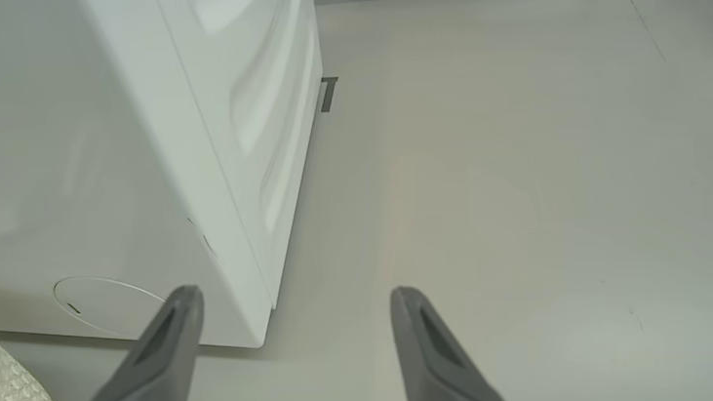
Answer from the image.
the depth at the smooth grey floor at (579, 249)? 0.521 m
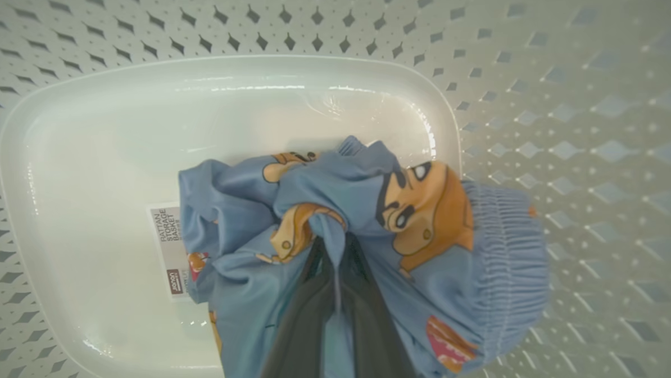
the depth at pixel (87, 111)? 0.122 m
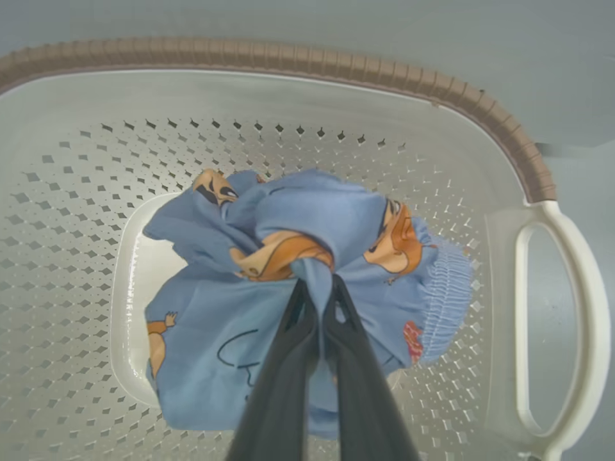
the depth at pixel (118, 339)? 0.227 m
